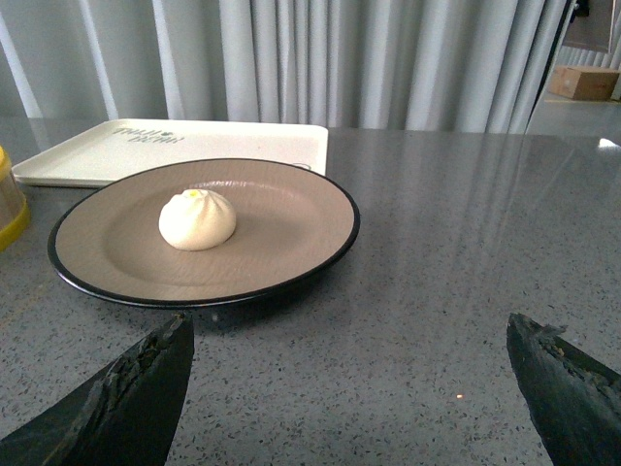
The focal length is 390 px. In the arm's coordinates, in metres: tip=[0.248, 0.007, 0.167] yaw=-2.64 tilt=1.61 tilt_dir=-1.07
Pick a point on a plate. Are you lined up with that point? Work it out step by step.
Plate: at (298, 220)
Going straight down, the gripper lands: below the image
Offset right in the image ~ -0.022 m
Offset up in the image ~ 0.229 m
Image right, in the arm's axes = (cos(yaw), sin(yaw)) = (cos(-2.64), sin(-2.64)) = (-0.877, -0.481)
Image up, in the arm's axes = (-sin(yaw), cos(yaw)) = (0.481, -0.877)
Move = offset right * image right + offset up * image up = -0.022 * (-0.877, -0.481) + 0.229 * (0.481, -0.877) = (0.129, -0.190) m
New position = tip + move = (0.248, 0.007) + (0.129, -0.190) = (0.377, -0.183) m
Distance to move = sqrt(0.129**2 + (-0.190)**2) = 0.230 m
Lined up (within 0.02 m)? 0.230 >= 0.02, so no
